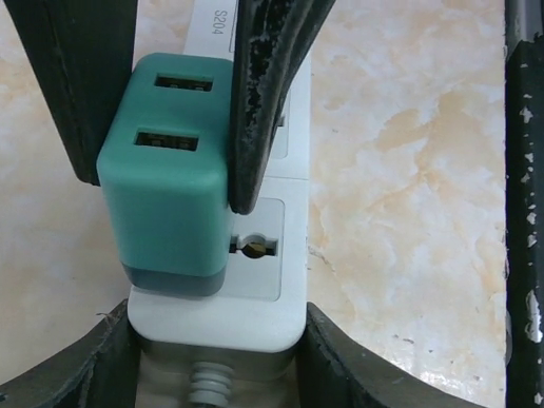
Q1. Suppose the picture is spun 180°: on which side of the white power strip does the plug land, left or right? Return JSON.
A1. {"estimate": "right"}

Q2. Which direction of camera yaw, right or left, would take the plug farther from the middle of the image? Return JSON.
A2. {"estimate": "right"}

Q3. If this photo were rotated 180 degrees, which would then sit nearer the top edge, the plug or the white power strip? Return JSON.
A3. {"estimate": "the white power strip"}

